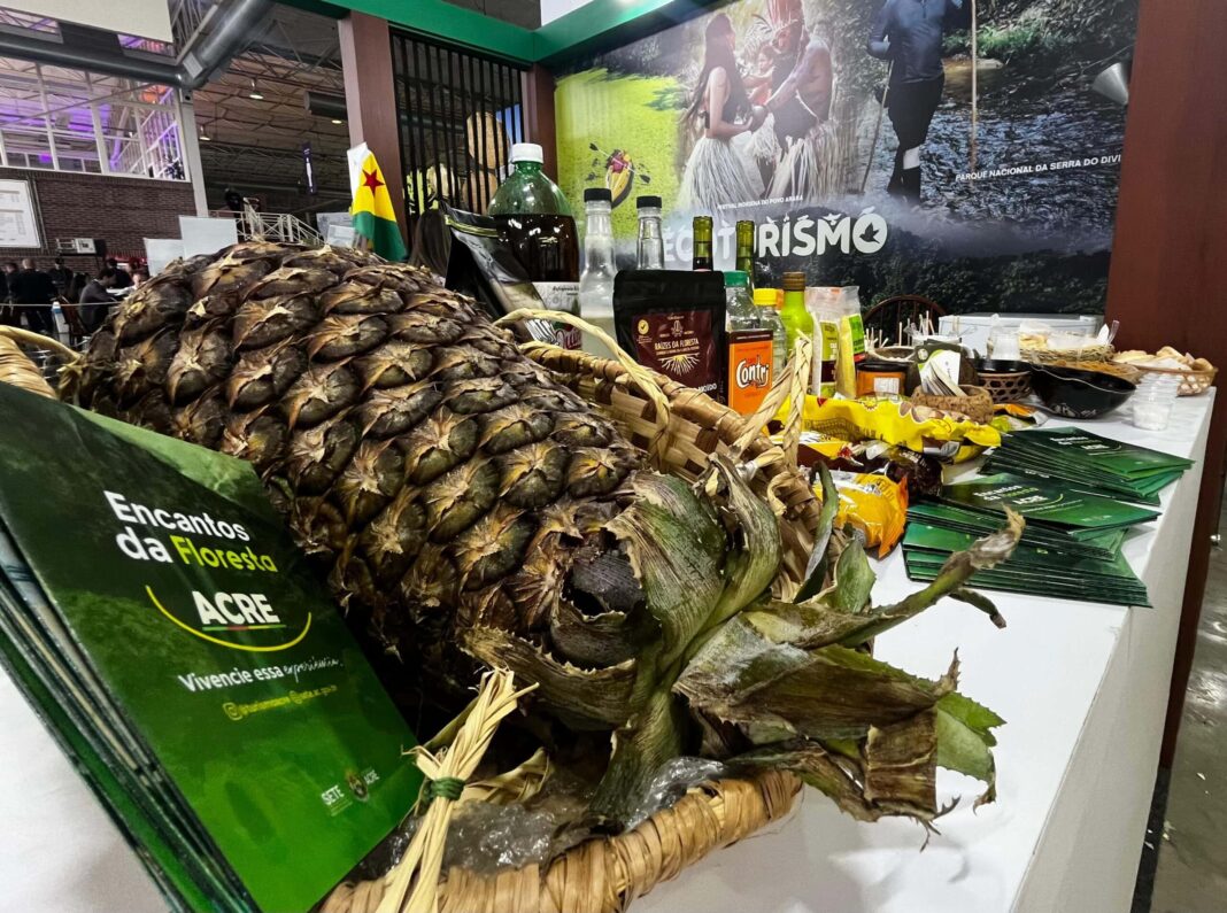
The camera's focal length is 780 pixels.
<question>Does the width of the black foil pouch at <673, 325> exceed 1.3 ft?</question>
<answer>nope</answer>
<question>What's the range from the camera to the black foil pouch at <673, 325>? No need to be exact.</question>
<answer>roughly 4 ft</answer>
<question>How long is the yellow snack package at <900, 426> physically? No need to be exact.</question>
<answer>roughly 1 ft</answer>
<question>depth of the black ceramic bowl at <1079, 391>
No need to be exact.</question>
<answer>roughly 6 ft</answer>
